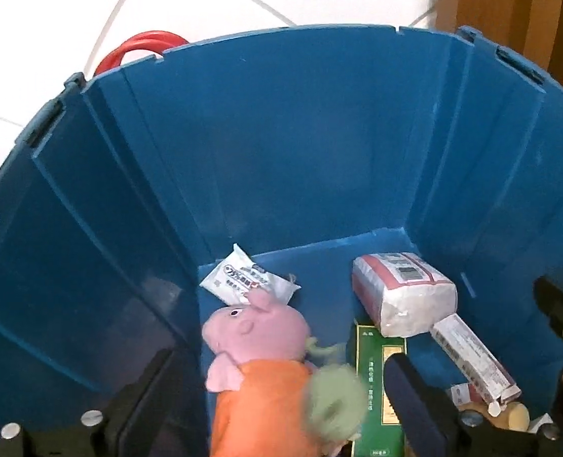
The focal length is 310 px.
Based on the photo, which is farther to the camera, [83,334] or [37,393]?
[83,334]

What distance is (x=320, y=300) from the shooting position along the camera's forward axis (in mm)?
361

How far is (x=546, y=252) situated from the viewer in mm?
179

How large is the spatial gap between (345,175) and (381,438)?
0.275 meters

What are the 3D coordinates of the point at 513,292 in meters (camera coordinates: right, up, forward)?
(0.209, -0.049, 0.219)

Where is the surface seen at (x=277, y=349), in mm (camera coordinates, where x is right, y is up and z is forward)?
(-3, -108, 264)

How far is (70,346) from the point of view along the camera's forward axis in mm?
132

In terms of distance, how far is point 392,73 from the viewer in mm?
269

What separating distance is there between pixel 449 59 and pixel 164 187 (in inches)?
12.89

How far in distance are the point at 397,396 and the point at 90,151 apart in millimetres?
248

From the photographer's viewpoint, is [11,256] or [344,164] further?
[344,164]

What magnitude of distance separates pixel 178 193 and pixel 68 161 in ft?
0.500

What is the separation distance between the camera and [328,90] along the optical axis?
27.5 cm

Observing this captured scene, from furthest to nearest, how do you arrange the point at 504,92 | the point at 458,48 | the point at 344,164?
the point at 344,164, the point at 458,48, the point at 504,92

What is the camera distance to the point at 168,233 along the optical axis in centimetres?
32.9

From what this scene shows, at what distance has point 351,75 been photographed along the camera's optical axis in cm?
26.6

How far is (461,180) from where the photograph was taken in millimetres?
288

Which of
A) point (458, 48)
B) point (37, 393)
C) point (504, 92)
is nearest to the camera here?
point (37, 393)

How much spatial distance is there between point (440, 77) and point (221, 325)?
1.134ft

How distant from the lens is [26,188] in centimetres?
12.8

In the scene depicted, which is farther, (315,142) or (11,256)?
(315,142)

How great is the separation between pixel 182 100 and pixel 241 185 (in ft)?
0.376

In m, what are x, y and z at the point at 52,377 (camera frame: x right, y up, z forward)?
(-0.114, -0.069, 0.109)
